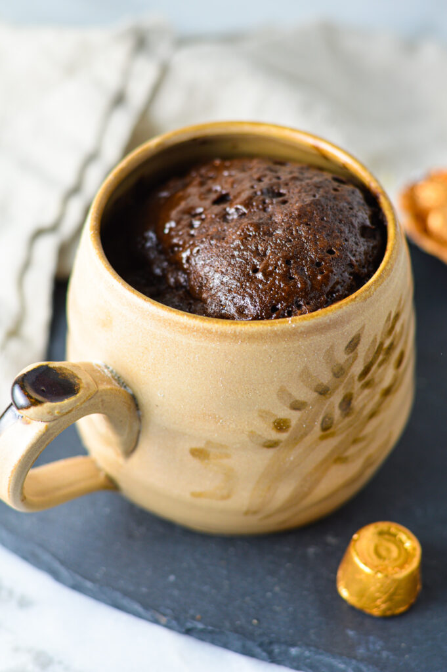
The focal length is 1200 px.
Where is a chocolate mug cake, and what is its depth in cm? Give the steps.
Position in the image: (246, 238)
Opposite edges: (103, 242), (385, 235)
Apparent span = sqrt((385 - 103)^2 + (242 - 235)^2) = 282 px
True span ≈ 7.2 cm
Depth = focal length * true span / apparent span = 1200 * 7.2 / 282 = 30.6 cm
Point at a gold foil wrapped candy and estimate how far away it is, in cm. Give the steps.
Position in the image: (381, 569)
Opposite edges: (370, 613), (392, 523)
Apparent span = sqrt((392 - 370)^2 + (613 - 523)^2) = 93 px
True span ≈ 2.5 cm
Depth = focal length * true span / apparent span = 1200 * 2.5 / 93 = 32.3 cm
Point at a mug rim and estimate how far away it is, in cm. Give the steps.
Position in the image: (273, 134)
Opposite edges: (92, 201), (396, 231)
Apparent span = sqrt((396 - 92)^2 + (231 - 201)^2) = 305 px
True span ≈ 8.0 cm
Depth = focal length * true span / apparent span = 1200 * 8.0 / 305 = 31.5 cm
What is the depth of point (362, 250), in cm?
30.4
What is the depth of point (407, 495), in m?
0.352
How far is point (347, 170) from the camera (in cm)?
32.6
